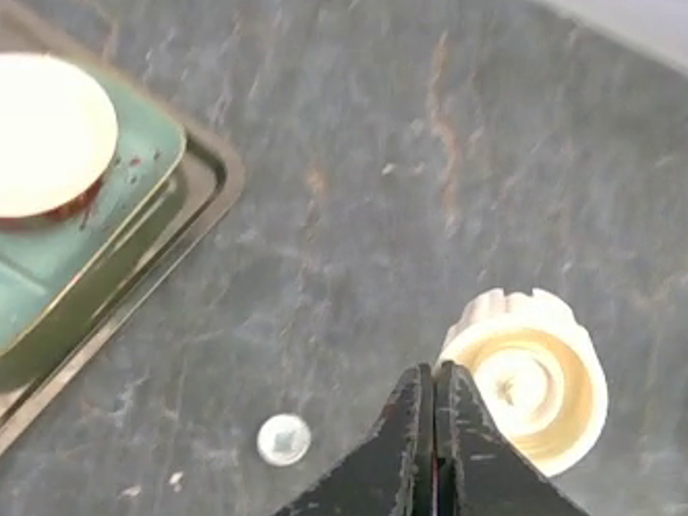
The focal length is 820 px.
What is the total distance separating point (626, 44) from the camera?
0.707 meters

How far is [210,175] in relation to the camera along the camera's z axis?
59.4 cm

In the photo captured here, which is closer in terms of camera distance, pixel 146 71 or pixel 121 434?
pixel 121 434

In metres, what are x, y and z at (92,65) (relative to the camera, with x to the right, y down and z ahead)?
(-0.181, -0.140, 0.616)

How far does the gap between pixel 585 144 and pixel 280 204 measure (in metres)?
0.256

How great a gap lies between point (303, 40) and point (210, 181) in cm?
15.2

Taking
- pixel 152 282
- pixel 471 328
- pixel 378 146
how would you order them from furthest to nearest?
pixel 378 146, pixel 152 282, pixel 471 328

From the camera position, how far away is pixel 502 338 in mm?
157

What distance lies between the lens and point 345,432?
0.529m

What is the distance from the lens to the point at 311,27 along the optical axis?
2.195ft

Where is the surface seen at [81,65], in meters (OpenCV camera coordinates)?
(-0.186, -0.138, 0.609)

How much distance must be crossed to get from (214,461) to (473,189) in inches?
10.82

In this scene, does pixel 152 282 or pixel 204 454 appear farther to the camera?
pixel 152 282

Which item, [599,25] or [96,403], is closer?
[96,403]

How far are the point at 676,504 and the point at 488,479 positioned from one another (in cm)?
51.0

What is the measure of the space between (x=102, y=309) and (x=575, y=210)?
0.352 metres

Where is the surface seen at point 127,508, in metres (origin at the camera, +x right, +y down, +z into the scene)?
(-0.127, 0.148, 0.495)

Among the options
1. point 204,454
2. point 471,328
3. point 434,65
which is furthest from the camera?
point 434,65

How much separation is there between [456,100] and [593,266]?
174mm

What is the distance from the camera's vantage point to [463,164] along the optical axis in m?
0.629

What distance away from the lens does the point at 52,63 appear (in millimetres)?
534

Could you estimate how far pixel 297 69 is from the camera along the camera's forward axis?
649 mm

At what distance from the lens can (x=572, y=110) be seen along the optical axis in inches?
26.26
